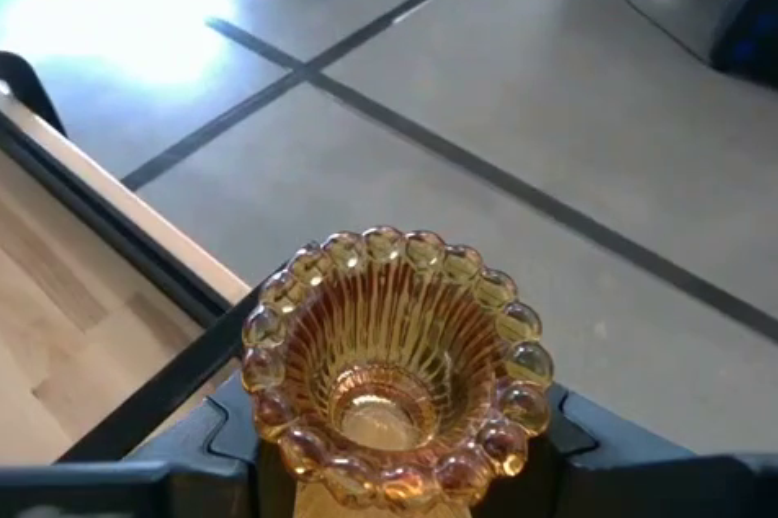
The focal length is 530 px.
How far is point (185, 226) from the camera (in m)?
1.499
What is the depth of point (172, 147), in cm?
168.6
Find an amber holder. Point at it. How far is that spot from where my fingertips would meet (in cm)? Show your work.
Where the fingertips would meet: at (382, 356), depth ≈ 10.9 cm
Amber holder: at (386, 386), depth ≈ 8.7 cm
Forward = object depth - fingertip depth = 8.7 - 10.9 = -2.2 cm
Right of the fingertips ≈ -0.1 cm
Down from the fingertips ≈ 0.1 cm
Distance = √(forward² + right² + down²) = √((-2.2)² + (-0.1)² + 0.1²) = 2.2 cm
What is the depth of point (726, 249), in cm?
149.4
